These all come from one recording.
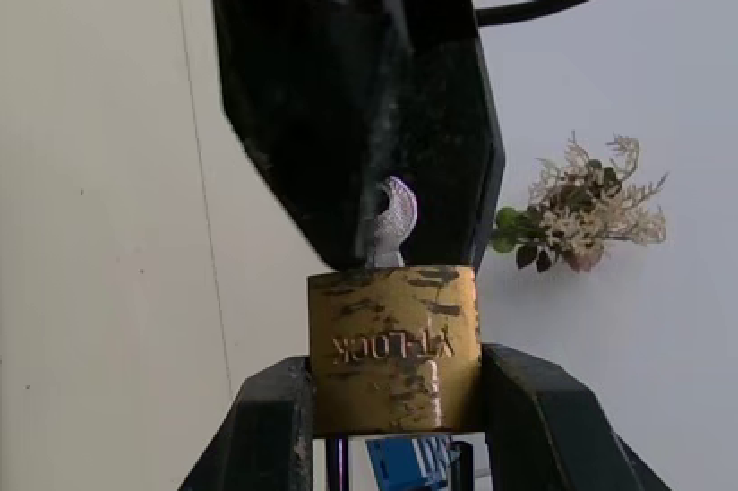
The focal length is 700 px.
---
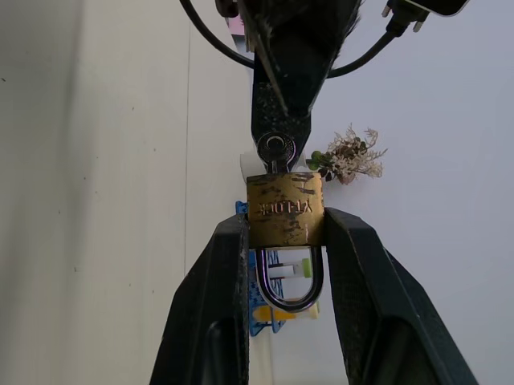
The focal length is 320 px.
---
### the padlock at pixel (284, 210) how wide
2.4 cm

